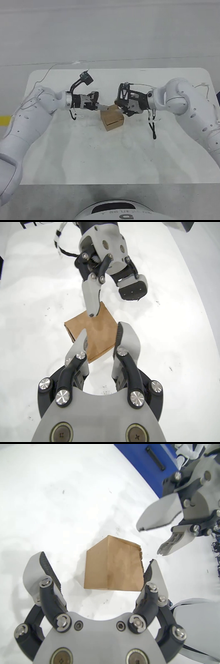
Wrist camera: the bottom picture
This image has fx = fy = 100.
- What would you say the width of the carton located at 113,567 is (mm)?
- Around 107mm.
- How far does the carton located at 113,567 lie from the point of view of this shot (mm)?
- Around 143mm.
